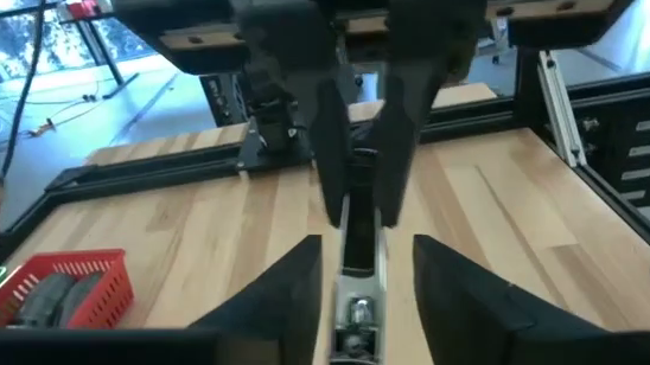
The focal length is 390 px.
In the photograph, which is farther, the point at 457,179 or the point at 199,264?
the point at 457,179

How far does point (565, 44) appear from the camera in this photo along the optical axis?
0.148 meters

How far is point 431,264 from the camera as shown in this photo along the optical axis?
0.087 metres

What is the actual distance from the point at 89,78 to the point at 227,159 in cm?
467.4

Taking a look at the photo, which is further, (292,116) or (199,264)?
(292,116)

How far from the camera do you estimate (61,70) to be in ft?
14.216

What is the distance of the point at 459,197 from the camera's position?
438 millimetres

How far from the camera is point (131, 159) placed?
2.281 ft

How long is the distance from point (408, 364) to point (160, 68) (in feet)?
15.879

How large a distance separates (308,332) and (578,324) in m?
0.048

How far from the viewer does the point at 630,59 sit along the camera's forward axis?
8.088 ft

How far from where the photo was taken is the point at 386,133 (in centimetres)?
12.5

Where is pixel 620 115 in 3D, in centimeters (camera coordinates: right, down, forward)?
(41.0, -9.3, 51.3)

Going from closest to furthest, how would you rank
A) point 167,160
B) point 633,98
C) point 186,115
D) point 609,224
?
1. point 609,224
2. point 633,98
3. point 167,160
4. point 186,115

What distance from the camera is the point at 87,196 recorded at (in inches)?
23.80

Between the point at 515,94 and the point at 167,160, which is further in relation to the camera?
the point at 167,160

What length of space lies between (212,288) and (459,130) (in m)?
0.385

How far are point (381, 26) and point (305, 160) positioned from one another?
40.9 cm

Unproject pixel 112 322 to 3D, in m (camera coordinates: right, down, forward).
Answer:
(-0.203, 0.134, 0.370)

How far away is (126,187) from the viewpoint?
1.959 feet

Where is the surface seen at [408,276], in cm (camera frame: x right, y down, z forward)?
(7.9, 8.9, 35.9)

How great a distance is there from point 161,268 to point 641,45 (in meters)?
3.447

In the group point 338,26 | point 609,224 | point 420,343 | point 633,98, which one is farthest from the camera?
point 633,98
